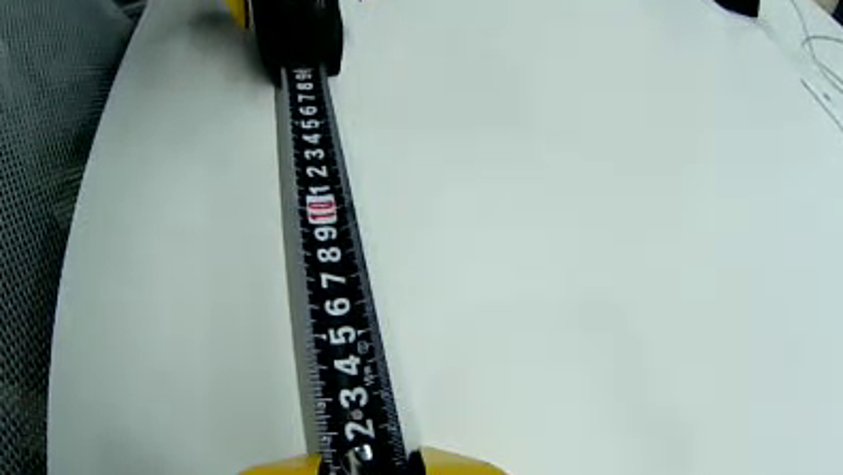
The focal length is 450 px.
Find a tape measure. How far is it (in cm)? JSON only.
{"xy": [343, 365], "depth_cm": 13.4}
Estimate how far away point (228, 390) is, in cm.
13.9
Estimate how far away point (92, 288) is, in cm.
16.2
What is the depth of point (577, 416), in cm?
12.8
